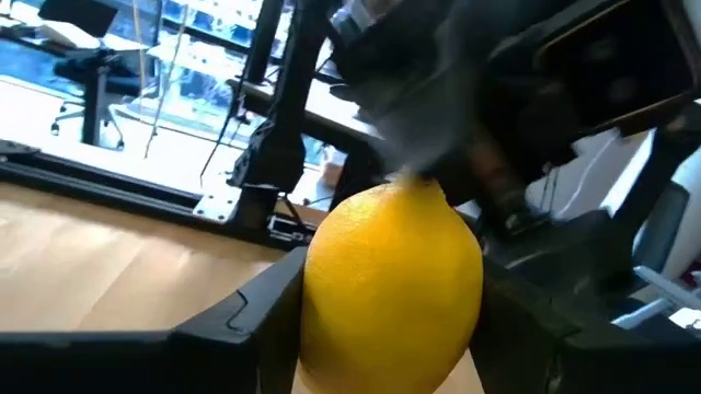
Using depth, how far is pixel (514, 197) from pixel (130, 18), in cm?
~267.6 centimeters.

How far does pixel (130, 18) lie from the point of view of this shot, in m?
~2.133 meters.

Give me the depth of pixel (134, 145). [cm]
~248.4 centimeters.

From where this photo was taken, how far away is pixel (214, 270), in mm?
~452 millimeters.

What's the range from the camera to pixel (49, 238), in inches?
~15.9 inches.

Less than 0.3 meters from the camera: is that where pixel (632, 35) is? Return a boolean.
True

